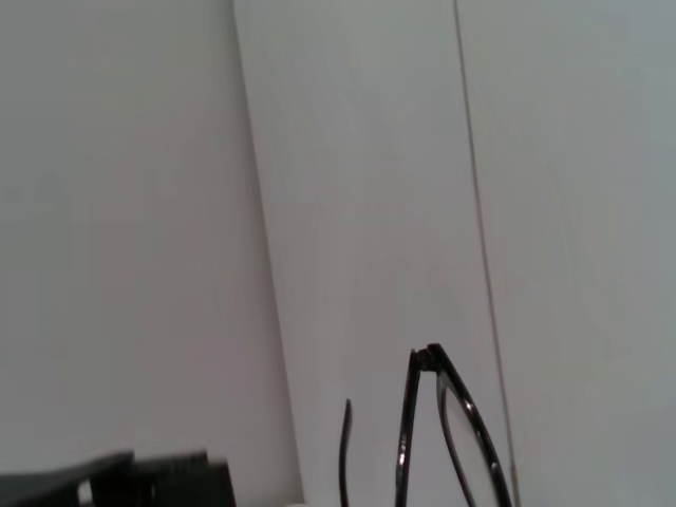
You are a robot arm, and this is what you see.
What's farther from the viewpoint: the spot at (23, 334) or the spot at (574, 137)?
The spot at (23, 334)
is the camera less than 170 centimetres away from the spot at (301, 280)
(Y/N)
Y
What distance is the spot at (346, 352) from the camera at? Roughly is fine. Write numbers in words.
Sixty-six centimetres
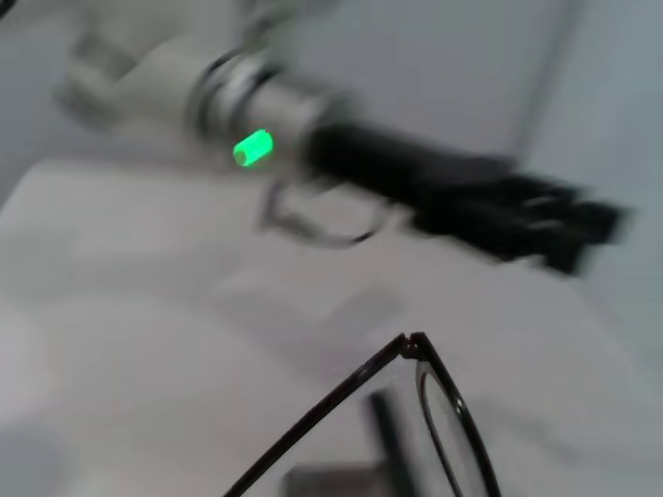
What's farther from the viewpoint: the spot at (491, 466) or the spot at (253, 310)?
The spot at (253, 310)
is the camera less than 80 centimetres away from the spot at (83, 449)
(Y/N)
Y
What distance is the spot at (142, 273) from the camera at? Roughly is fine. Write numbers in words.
Fifty-eight centimetres
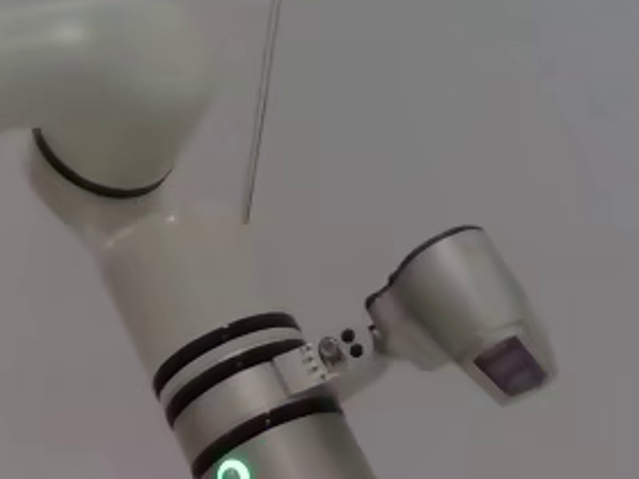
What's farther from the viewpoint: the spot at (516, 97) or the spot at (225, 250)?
The spot at (516, 97)
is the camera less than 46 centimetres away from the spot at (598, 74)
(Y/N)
N
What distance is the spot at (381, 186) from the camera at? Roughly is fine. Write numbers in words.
Seventy-six centimetres
